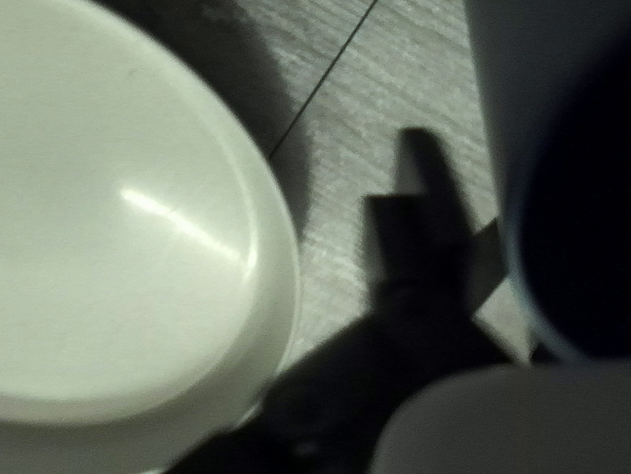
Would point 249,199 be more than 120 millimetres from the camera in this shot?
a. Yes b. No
a
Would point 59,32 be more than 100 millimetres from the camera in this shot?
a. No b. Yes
b
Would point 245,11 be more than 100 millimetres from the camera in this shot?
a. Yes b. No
a
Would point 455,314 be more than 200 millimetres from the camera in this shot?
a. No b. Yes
a
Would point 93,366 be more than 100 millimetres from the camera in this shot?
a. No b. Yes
b
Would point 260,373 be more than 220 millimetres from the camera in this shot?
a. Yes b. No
a
